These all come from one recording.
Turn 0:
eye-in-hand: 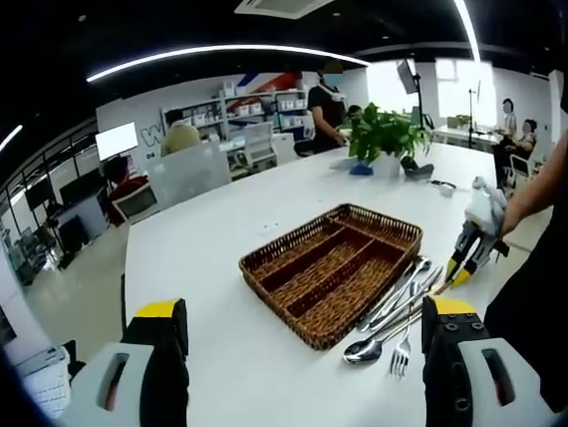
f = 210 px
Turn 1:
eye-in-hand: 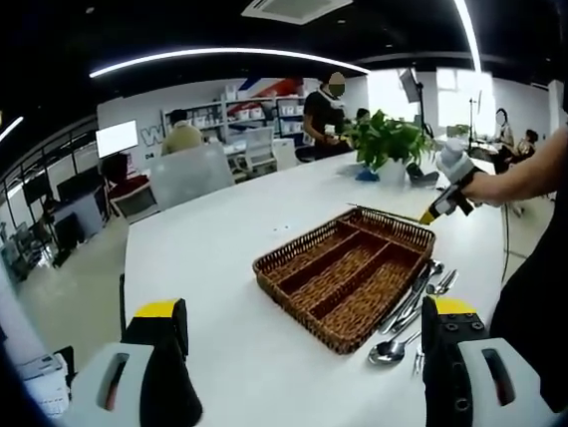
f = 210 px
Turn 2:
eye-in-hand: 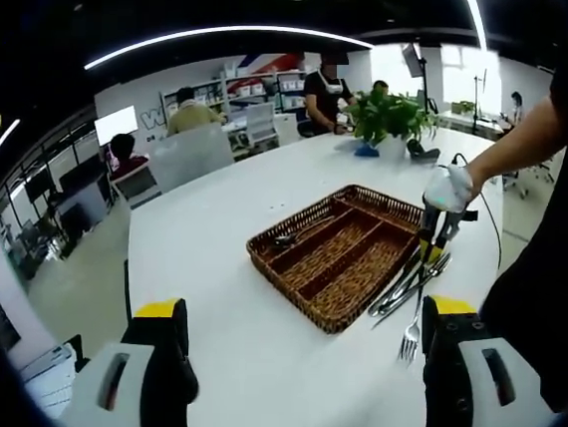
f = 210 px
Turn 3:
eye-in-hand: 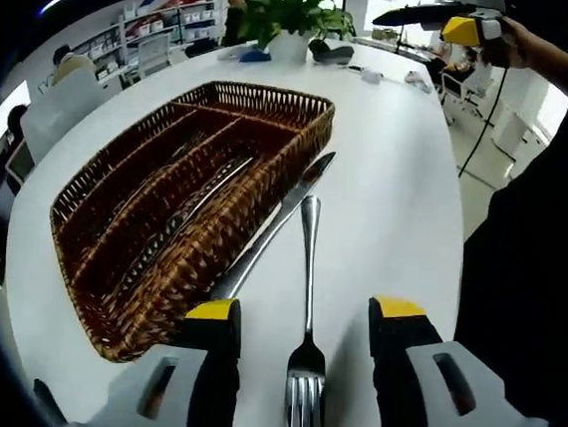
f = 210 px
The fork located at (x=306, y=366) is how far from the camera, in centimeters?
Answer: about 11.5 cm
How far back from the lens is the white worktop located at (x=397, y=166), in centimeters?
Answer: about 24.4 cm
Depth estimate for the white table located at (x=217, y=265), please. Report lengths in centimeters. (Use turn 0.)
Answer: about 50.1 cm
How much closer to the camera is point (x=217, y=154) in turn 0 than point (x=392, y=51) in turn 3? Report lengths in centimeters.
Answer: 75.6 cm
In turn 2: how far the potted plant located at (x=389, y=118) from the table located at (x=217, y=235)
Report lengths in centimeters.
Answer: about 72.8 cm
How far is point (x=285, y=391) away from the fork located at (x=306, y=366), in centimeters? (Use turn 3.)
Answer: about 2.4 cm
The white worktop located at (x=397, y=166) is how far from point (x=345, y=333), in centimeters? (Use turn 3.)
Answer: about 21.6 cm
